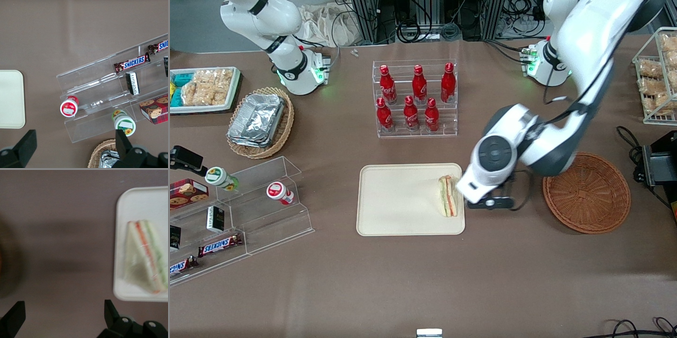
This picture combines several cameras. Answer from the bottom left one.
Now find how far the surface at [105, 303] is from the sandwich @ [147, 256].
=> roughly 221 millimetres
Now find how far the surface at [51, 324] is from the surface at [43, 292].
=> roughly 120 millimetres
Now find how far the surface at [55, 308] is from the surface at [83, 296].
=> roughly 99 millimetres
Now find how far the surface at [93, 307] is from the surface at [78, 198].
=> roughly 288 millimetres
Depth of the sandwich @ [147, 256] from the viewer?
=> roughly 315 millimetres
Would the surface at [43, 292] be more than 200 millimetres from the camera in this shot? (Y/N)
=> Y
